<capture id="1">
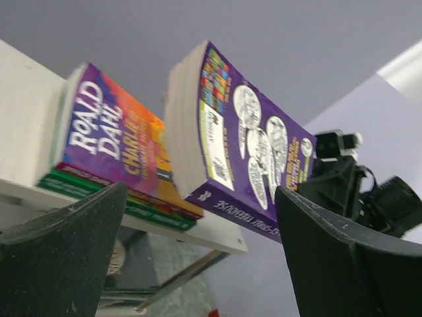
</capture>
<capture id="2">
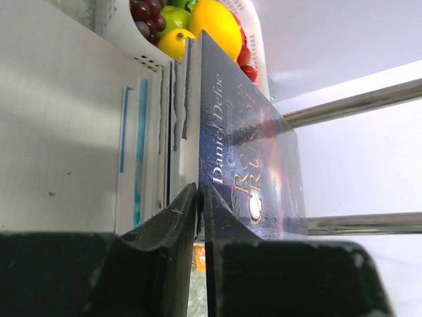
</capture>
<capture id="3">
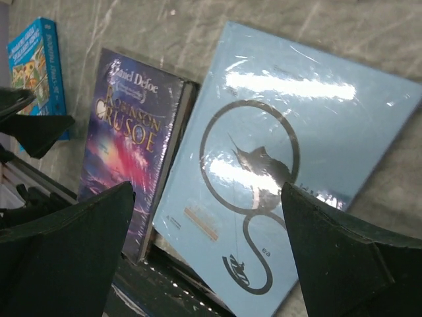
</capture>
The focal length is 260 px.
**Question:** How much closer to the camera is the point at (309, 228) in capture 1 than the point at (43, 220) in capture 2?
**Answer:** 83 mm.

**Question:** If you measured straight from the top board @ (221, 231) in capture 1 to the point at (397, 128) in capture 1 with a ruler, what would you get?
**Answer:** 709 mm.

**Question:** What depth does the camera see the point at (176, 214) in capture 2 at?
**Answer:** 99 mm.

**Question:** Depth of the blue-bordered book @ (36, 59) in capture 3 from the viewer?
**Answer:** 418 mm.

